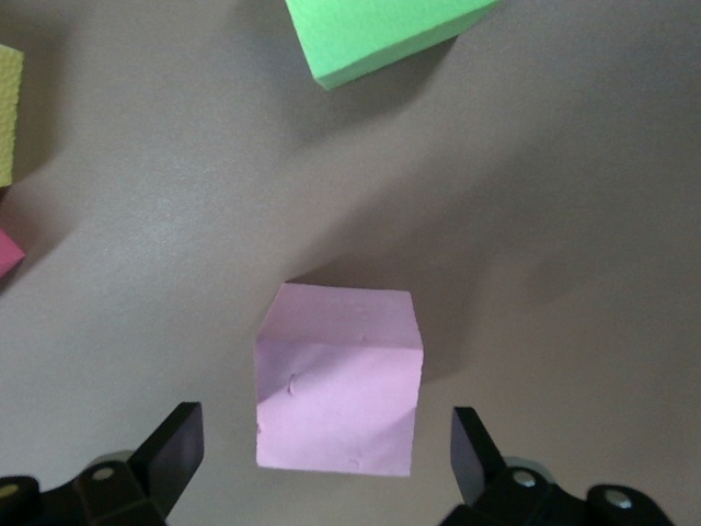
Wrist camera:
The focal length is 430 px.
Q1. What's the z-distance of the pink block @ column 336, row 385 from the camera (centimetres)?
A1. 15.9 cm

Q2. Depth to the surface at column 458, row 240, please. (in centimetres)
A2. 20.1 cm

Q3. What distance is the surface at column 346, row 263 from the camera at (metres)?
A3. 0.206 m

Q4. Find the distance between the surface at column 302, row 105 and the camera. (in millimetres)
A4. 183 mm

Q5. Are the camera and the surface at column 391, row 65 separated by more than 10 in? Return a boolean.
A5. false

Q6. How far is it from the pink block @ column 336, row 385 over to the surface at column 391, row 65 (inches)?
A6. 5.2 in

